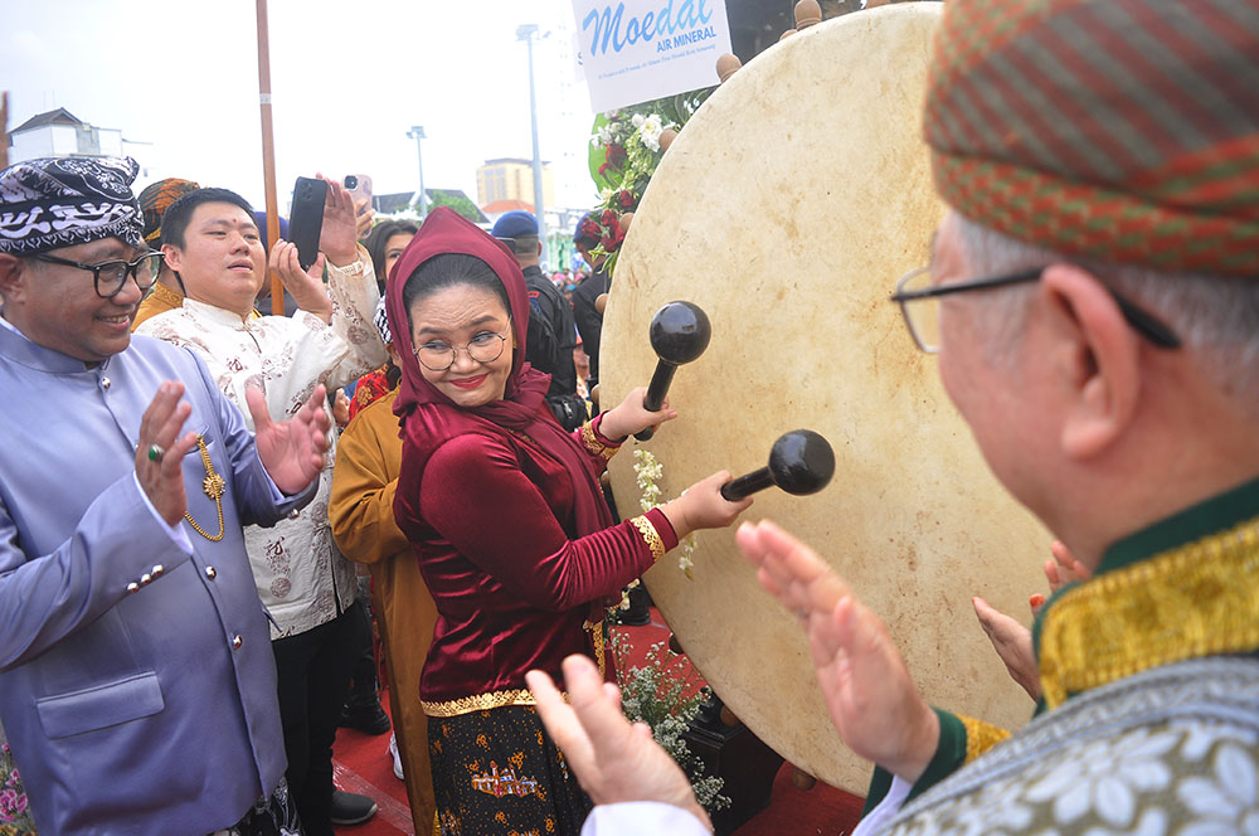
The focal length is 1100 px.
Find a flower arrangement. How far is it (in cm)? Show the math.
Location: (630, 164)
Edges: (591, 252), (661, 98)
Size in the image = sqrt((661 - 591)**2 + (252 - 98)**2) = 169 px
True size ~ 28.5 cm
Distance from the camera = focal length * true size / size in the image = 1100 * 28.5 / 169 = 185.5 cm
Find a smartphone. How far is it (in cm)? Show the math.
Location: (307, 218)
Edges: (304, 268), (310, 178)
Size in the image = sqrt((310 - 304)**2 + (268 - 178)**2) = 90 px
True size ~ 15.3 cm
Distance from the camera = focal length * true size / size in the image = 1100 * 15.3 / 90 = 187.0 cm
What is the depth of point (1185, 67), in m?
0.550
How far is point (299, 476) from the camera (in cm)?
129.0
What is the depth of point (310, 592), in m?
1.597
